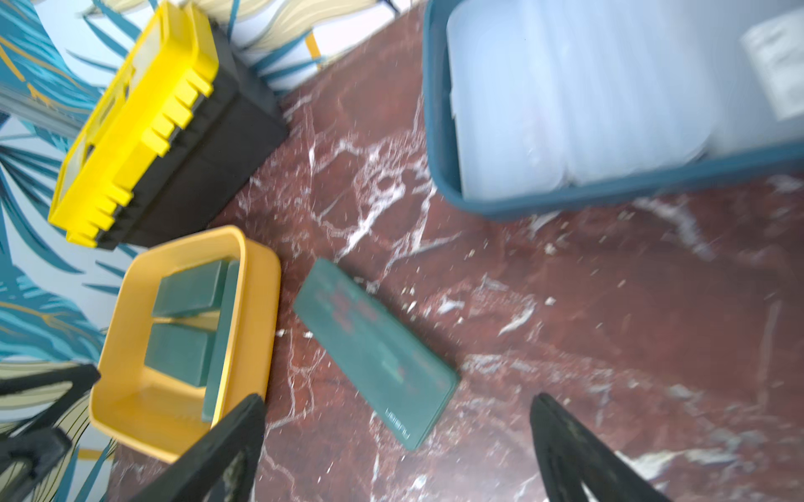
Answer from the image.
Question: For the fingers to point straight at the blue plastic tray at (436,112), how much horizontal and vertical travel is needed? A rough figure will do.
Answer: right 3 centimeters, up 8 centimeters

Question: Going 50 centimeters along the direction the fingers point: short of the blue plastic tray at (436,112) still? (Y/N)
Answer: N

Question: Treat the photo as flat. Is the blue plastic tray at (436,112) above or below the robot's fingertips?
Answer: above

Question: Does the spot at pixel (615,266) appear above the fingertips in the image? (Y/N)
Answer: Y

